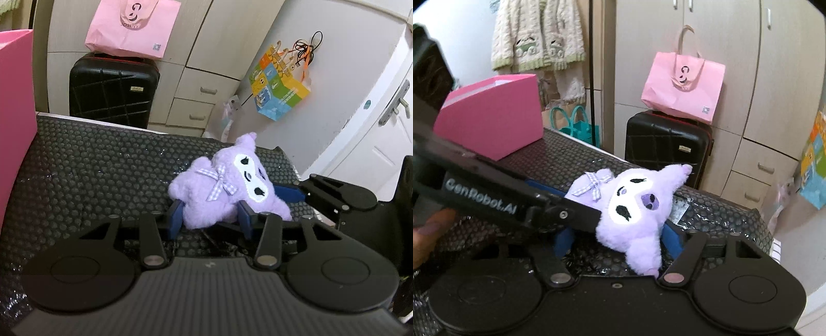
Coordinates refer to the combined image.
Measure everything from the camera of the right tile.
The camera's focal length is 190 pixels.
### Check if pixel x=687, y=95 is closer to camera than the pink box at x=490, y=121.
no

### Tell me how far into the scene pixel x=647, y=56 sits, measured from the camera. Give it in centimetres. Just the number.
78

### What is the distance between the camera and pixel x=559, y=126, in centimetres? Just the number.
111

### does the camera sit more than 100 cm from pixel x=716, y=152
no

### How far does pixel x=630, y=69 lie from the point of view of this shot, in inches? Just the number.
34

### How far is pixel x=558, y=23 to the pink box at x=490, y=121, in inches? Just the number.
40

